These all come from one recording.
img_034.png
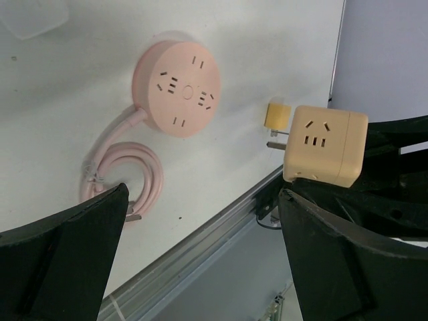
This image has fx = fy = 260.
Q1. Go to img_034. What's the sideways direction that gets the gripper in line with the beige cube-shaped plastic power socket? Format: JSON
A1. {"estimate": "right"}

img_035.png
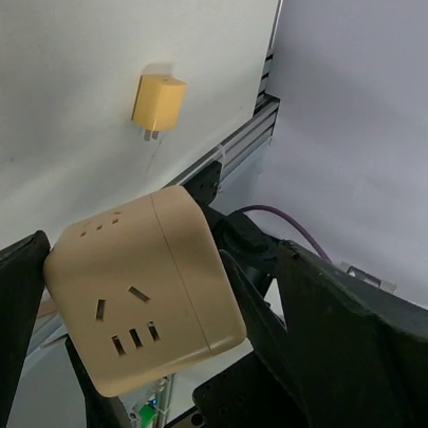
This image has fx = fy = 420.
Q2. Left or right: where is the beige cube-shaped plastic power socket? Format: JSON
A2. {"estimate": "left"}

